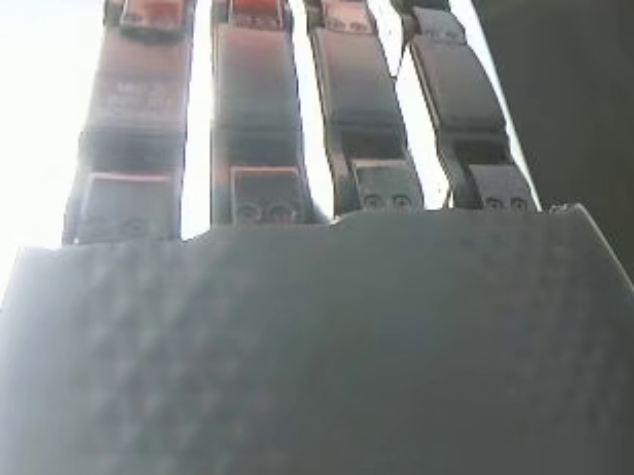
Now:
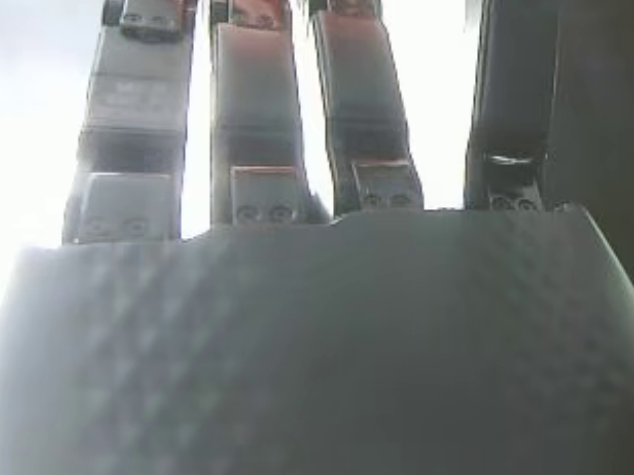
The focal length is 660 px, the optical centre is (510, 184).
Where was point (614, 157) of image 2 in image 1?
[604, 104]
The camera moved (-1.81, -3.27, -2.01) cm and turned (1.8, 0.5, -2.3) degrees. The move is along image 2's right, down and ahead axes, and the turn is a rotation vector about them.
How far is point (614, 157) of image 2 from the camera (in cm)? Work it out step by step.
Same point in image 1: (604, 104)
Lens distortion: small
With the camera's turn undone = (604, 104) rotated by (-1.8, -0.5, 2.3) degrees = (601, 129)
Parallax in y = 129 - 157 = -28 px
Pixels from centre = 129 - 184 = -55 px
Depth = (focal length × move down - pixels from centre × move ahead) / parallax = (660 × (-3.27) - (-55) × (-2.01)) / (-28) = (-2158.2 - 110.55) / (-28) = -2268.75 / (-28) = 81.0 cm
